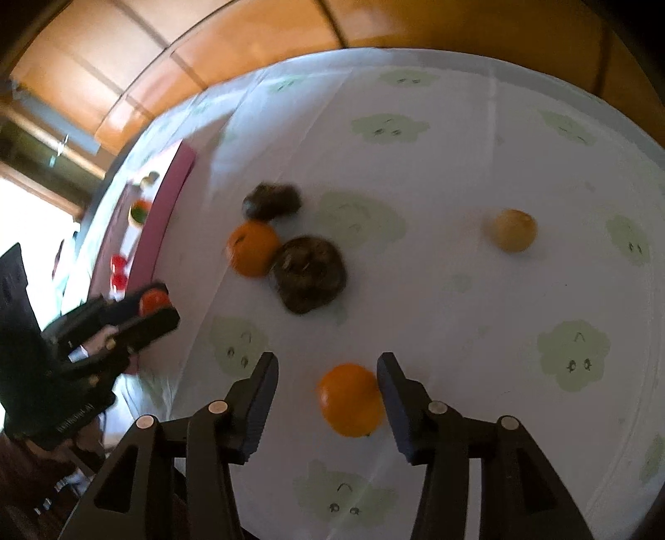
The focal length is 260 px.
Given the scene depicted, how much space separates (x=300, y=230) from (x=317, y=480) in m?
0.172

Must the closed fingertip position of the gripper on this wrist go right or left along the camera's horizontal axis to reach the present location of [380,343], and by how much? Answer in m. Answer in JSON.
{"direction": "right", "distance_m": 0.029}

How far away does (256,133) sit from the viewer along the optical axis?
0.785 ft

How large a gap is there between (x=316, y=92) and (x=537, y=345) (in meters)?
0.314

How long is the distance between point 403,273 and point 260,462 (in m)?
0.158

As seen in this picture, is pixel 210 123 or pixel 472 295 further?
pixel 210 123

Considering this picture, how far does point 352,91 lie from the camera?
21.0cm

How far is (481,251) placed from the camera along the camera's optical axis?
134 mm

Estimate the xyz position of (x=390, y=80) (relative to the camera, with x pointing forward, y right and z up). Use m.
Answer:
(0.198, 0.066, 0.223)

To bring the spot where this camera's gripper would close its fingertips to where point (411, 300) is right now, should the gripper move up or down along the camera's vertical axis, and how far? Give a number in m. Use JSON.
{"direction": "up", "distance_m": 0.030}

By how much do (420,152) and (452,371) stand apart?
0.156 metres

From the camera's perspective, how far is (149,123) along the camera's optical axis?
56.1 centimetres

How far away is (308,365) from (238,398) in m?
0.076

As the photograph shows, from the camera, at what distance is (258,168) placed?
8.60 inches

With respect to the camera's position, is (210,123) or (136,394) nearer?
(136,394)

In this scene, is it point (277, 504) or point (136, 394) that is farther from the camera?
point (136, 394)

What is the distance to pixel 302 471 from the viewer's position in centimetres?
13.3

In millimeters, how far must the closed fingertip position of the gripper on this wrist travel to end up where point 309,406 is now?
40

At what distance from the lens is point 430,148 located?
0.163m

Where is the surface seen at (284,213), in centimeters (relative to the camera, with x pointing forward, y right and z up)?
(16.8, -3.0, 5.3)

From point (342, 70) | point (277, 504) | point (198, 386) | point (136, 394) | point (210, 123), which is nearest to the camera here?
point (277, 504)

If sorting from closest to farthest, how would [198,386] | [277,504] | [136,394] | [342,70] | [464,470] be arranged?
[464,470], [277,504], [198,386], [136,394], [342,70]

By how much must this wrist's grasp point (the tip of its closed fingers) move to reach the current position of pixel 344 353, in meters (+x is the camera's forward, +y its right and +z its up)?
(0.018, 0.009, -0.001)

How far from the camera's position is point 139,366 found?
0.210 meters

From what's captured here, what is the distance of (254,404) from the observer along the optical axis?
0.078m

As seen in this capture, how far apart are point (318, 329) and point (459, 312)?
85 mm

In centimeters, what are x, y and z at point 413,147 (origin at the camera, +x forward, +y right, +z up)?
(16.8, 6.7, 11.1)
